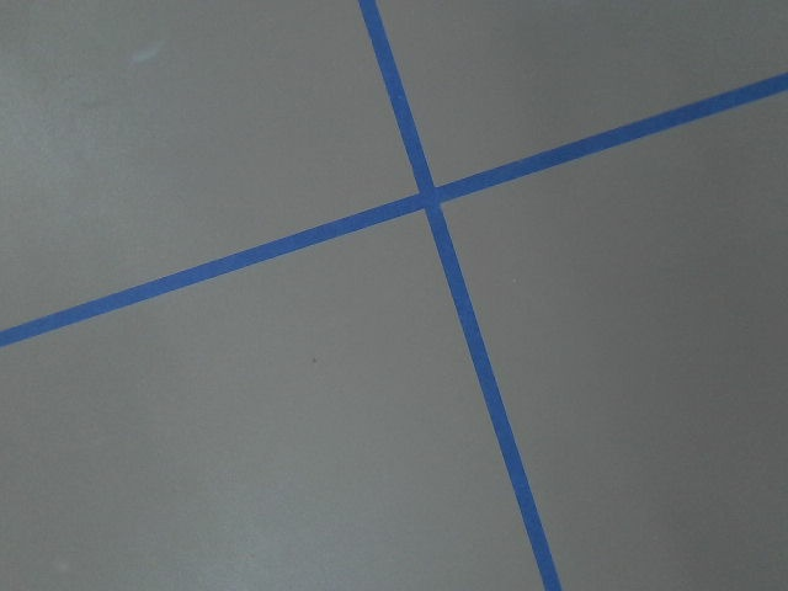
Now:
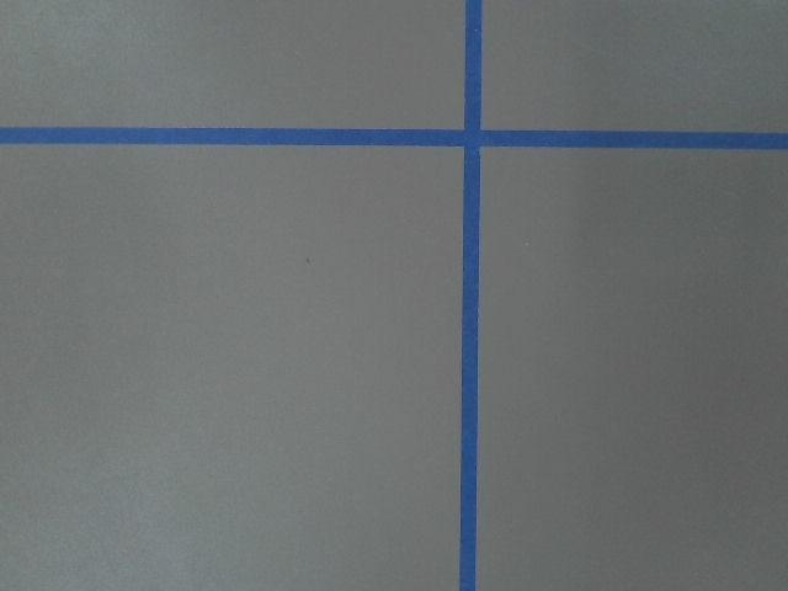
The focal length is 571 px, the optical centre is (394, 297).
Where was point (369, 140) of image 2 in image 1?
[335, 232]
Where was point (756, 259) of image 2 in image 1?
[747, 221]
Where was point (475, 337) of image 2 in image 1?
[494, 383]
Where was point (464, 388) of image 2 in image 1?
[500, 434]
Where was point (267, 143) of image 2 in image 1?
[244, 265]
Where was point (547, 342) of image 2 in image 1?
[565, 367]
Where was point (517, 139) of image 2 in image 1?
[473, 185]
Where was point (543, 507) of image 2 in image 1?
[614, 526]
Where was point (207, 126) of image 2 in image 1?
[186, 268]
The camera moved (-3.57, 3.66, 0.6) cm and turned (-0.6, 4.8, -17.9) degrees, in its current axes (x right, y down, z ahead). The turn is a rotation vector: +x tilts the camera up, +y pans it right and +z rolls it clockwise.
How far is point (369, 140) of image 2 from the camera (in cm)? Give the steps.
Match in image 1: (335, 232)
Lens distortion: small
With the camera's turn undone = (335, 232) rotated by (0.6, -4.8, 17.9) degrees = (311, 203)
Parallax in y = 203 − 140 = 63 px
Pixels from centre = 203 − 297 = -94 px
Depth = (focal length × move down − pixels from centre × move ahead) ÷ parallax = (571 × 3.66 − (-94) × 0.6) ÷ 63 = (2089.86 − (-56.4)) ÷ 63 = 2146.26 ÷ 63 = 34.1 cm
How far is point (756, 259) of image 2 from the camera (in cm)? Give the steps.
Match in image 1: (747, 221)
Lens distortion: small
With the camera's turn undone = (747, 221) rotated by (0.6, -4.8, 17.9) degrees = (691, 319)
Parallax in x = 691 − 756 = -65 px
Pixels from centre = 691 − 394 = 297 px
Depth = (focal length × move right − pixels from centre × move ahead) ÷ parallax = (571 × (-3.57) − 297 × 0.6) ÷ (-65) = (-2038.47 − 178.2) ÷ (-65) = -2216.67 ÷ (-65) = 34.1 cm
